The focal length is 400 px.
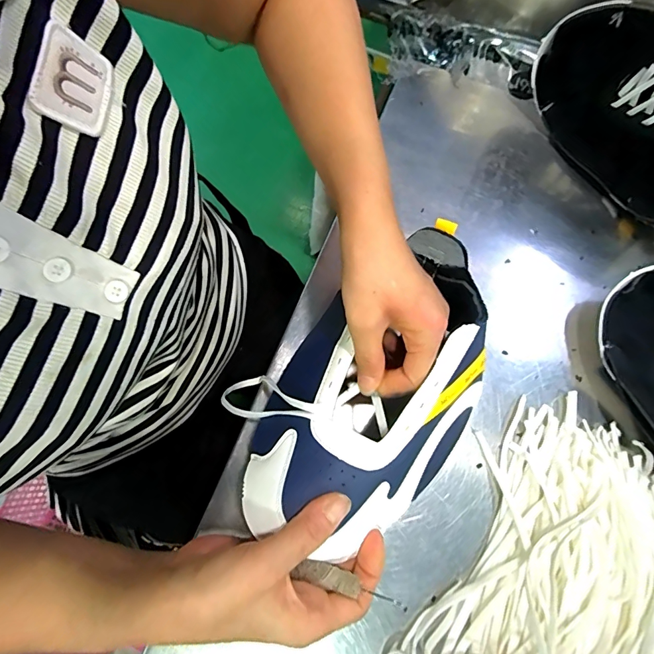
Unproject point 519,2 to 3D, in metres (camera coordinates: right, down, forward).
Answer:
(0.207, -0.349, 0.418)

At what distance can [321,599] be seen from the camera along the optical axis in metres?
0.241

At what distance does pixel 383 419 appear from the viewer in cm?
28.3

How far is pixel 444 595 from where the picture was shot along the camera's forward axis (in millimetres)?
316

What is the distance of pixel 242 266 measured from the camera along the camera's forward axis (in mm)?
462

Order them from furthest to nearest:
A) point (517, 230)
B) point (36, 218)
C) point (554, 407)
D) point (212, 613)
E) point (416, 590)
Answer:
point (517, 230), point (554, 407), point (416, 590), point (212, 613), point (36, 218)

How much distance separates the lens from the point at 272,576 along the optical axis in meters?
0.219

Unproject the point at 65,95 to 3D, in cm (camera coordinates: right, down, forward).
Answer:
(-11.4, -10.1, 16.3)

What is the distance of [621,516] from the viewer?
1.057ft

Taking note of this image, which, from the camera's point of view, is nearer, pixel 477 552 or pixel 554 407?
pixel 477 552

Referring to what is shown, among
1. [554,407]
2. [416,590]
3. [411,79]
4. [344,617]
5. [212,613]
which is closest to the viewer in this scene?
[212,613]

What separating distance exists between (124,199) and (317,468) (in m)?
0.194

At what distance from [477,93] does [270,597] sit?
0.522 m

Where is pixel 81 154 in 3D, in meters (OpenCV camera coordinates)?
(-0.114, -0.080, 0.175)

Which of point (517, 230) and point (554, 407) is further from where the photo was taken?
point (517, 230)

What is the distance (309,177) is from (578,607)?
125.5 centimetres

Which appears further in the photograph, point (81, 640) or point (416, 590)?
point (416, 590)

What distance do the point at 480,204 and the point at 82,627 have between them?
0.456m

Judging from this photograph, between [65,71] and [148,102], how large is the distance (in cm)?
4.1

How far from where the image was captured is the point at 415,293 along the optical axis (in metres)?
0.248

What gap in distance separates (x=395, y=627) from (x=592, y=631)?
0.136 metres

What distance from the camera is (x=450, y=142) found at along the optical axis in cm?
43.5

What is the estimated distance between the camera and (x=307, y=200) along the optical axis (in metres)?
1.302
